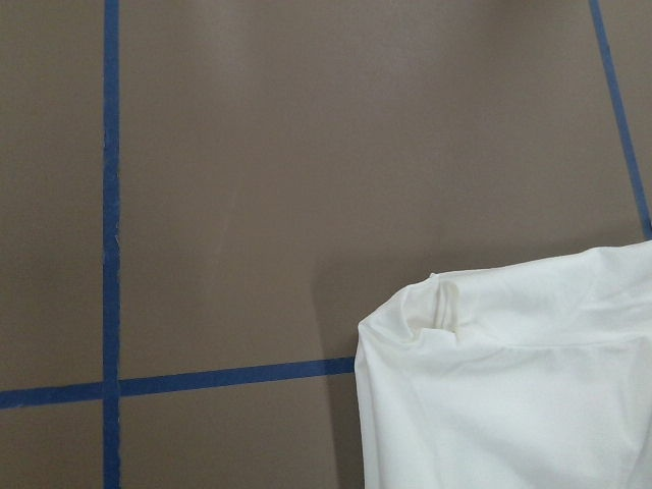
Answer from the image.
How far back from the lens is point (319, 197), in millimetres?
328 millimetres

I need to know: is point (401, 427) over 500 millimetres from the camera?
nope

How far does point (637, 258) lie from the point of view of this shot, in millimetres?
360 millimetres

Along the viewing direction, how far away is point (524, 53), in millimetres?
386 millimetres

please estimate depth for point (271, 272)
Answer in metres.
0.312 metres

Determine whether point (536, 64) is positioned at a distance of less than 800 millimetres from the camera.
yep

